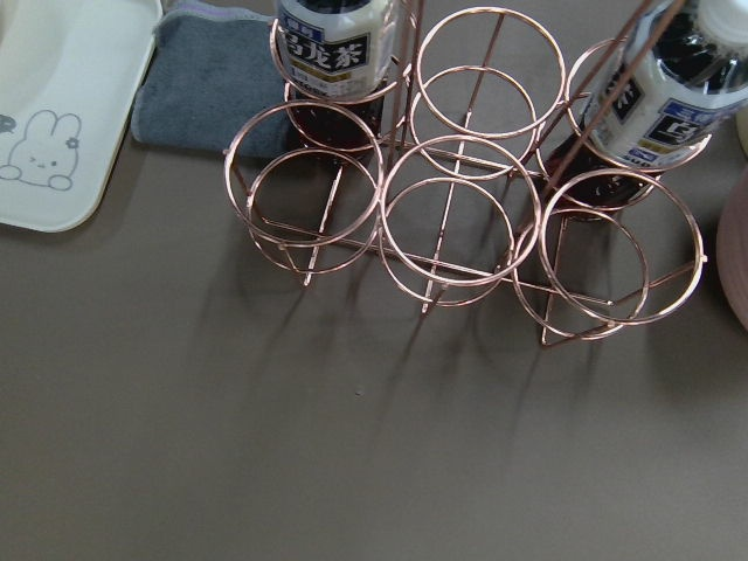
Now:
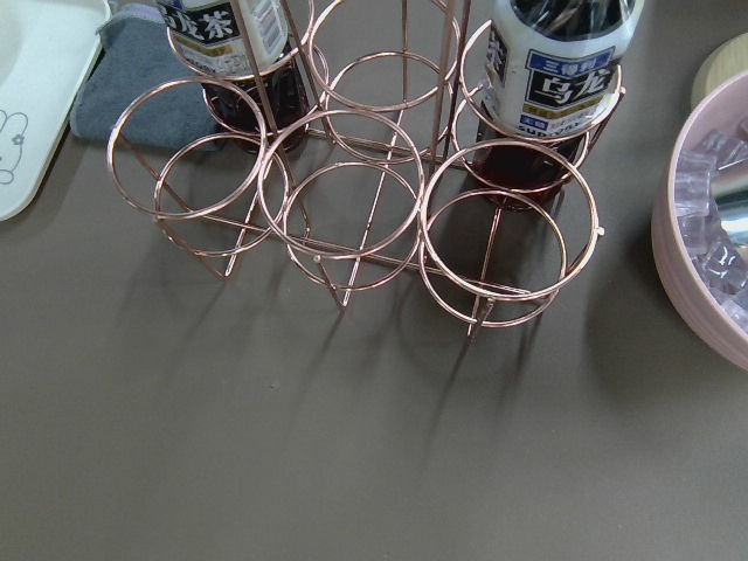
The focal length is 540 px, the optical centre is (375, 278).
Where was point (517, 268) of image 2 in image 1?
[583, 275]
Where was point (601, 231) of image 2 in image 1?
[704, 259]
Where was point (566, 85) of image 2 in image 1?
[692, 129]
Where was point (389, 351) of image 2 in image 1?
[468, 357]
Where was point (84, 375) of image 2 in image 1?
[169, 387]
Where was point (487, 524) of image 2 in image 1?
[567, 515]
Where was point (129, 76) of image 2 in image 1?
[189, 78]
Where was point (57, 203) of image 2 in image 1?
[122, 211]
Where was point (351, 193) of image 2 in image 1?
[421, 202]
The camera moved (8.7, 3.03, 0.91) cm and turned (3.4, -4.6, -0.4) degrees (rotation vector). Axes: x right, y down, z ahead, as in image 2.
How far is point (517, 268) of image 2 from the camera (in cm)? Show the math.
Match in image 1: (583, 275)
Lens distortion: small
With the camera's turn undone = (583, 275) rotated by (-3.4, 4.6, 0.4) degrees = (635, 309)
Shift in x = 635 - 517 = 118 px
Pixels from centre = 635 - 375 = 260 px
Depth = (focal length * move right - pixels from centre * move ahead) / shift = (540 * 8.7 - 260 * 0.91) / 118 = (4698 - 236.6) / 118 = 4461.4 / 118 = 37.8 cm
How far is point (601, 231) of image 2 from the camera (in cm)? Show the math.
Match in image 1: (704, 259)
Lens distortion: small
With the camera's turn undone = (704, 259) rotated by (-3.4, 4.6, 0.4) degrees = (767, 293)
Shift in x = 767 - 601 = 166 px
Pixels from centre = 767 - 375 = 392 px
Depth = (focal length * move right - pixels from centre * move ahead) / shift = (540 * 8.7 - 392 * 0.91) / 166 = (4698 - 356.72) / 166 = 4341.28 / 166 = 26.2 cm
